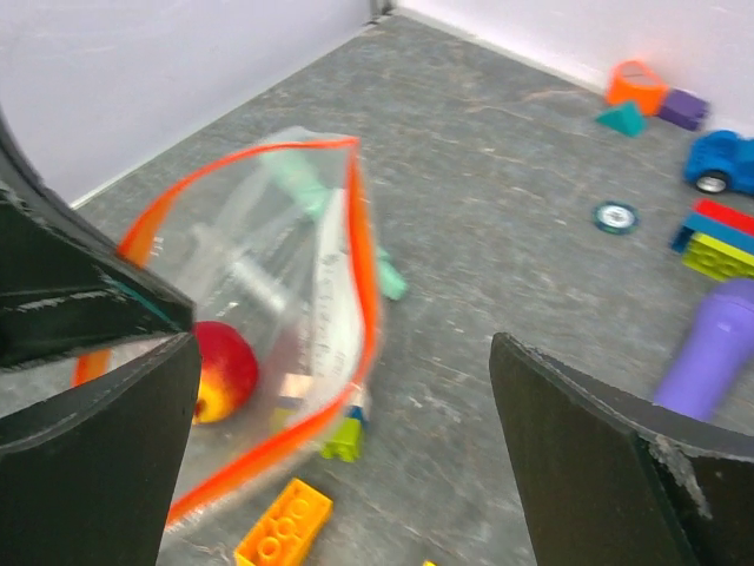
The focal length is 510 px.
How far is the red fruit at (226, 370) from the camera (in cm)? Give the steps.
Real size ≈ 6.7 cm
Endpoints: (226, 418), (227, 326)
Apparent size = sqrt((227 - 226)^2 + (418 - 326)^2) = 92 px
Distance = focal length * real size / apparent size = 510 * 6.7 / 92 = 37.1 cm
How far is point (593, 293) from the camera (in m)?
0.431
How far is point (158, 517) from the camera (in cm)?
11.6
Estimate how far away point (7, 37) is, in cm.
52.9
